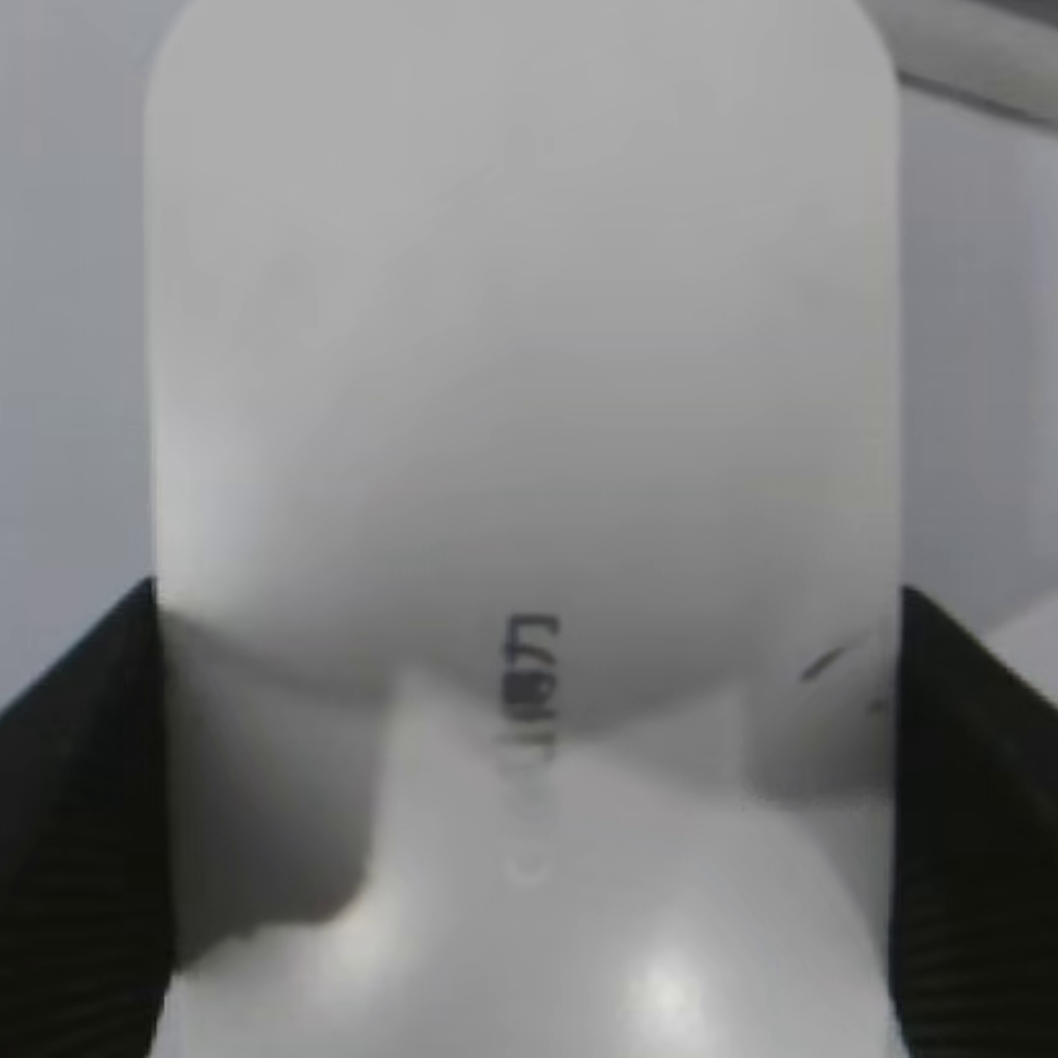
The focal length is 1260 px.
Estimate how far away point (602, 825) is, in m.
0.10
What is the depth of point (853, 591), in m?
0.10
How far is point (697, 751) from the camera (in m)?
0.10
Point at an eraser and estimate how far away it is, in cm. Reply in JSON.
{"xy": [520, 337], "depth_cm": 10.0}
